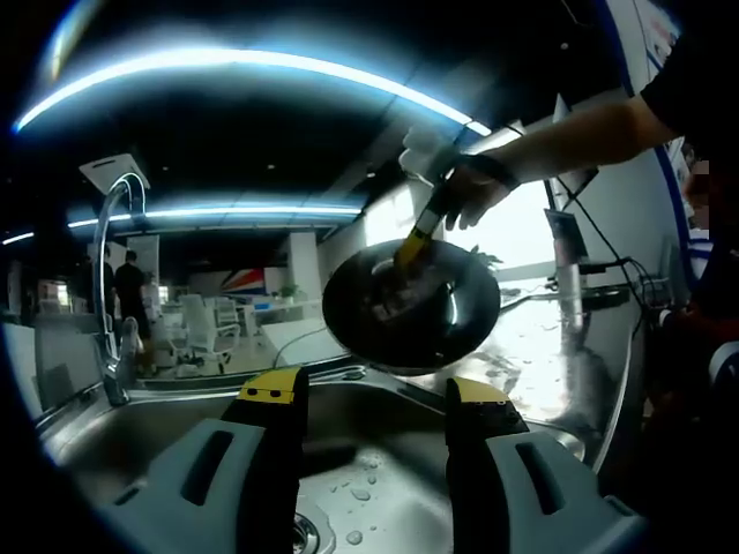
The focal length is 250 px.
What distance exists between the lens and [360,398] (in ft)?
1.036

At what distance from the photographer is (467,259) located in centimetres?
30.3

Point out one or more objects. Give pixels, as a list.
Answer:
- steel sink [381, 473]
- drain [303, 533]
- shiny metal bowl [413, 308]
- curved faucet [99, 241]
